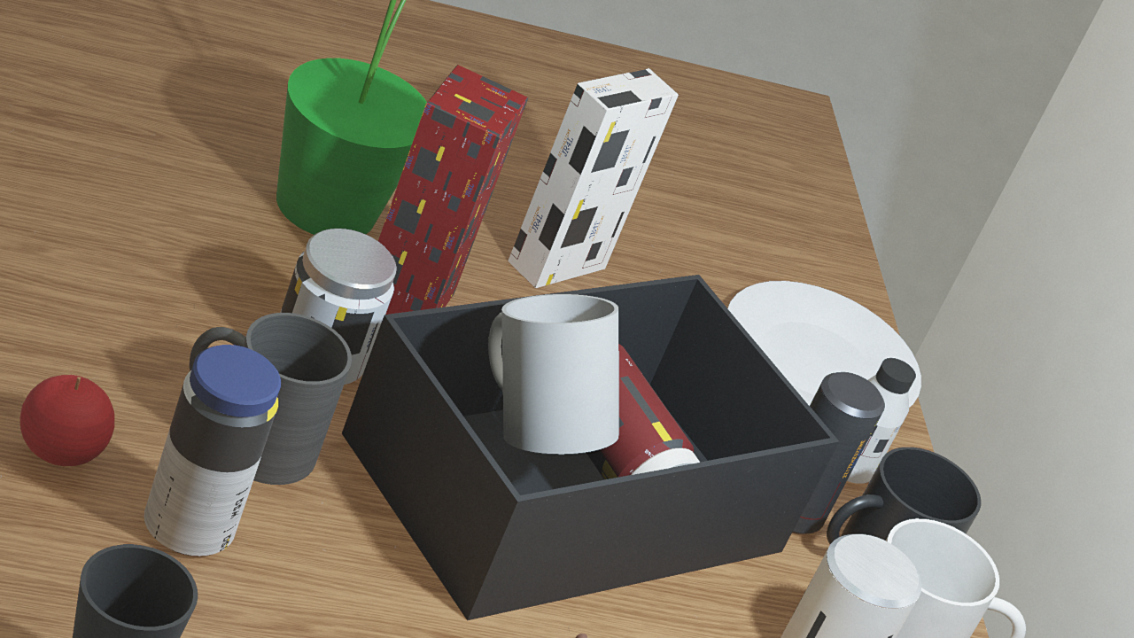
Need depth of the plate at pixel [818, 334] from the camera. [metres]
It's roughly 2.21 meters from the lens.

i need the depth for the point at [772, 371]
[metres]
It's about 1.94 meters away.

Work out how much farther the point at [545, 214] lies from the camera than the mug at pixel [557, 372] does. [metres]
Approximately 0.31 meters.

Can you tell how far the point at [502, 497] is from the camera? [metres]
I'd estimate 1.73 meters.

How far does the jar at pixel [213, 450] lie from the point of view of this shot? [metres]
The jar at pixel [213, 450] sits about 1.68 meters away.

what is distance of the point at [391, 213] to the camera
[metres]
1.97 meters or so.

